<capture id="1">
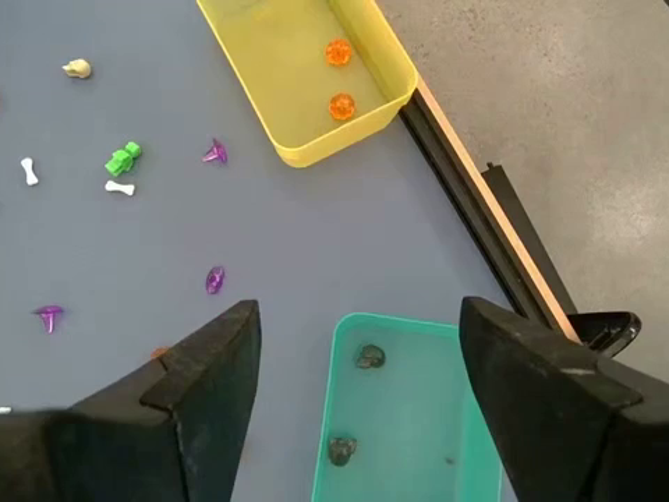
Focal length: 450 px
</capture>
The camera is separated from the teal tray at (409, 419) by 37.6 cm.
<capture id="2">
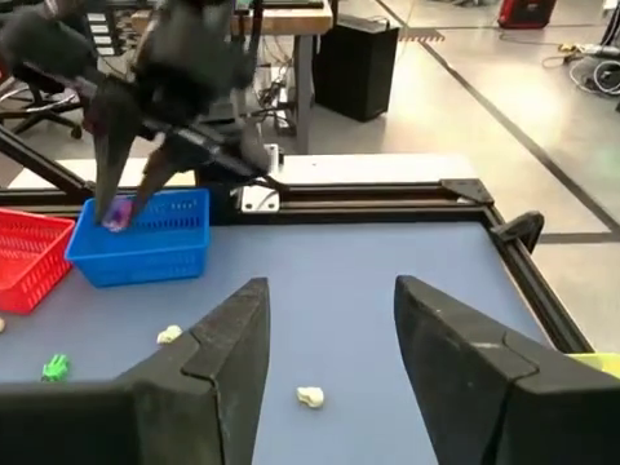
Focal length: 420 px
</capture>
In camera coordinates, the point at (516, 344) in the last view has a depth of 7.1 cm.
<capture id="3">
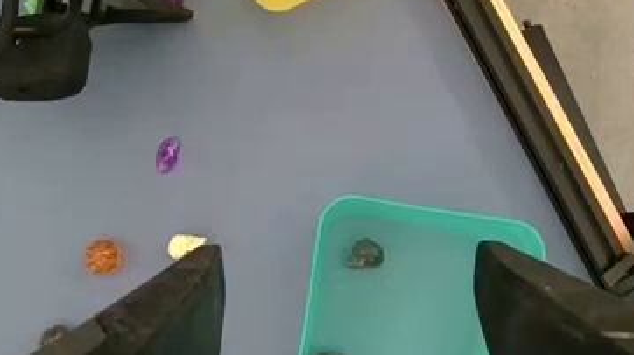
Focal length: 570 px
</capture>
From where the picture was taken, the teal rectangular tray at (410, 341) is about 37.4 cm away.
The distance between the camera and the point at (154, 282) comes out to 8.6 cm.
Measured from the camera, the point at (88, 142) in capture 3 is 38.0 cm away.
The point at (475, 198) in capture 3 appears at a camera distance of 38.5 cm.
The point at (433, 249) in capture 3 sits 38.0 cm from the camera.
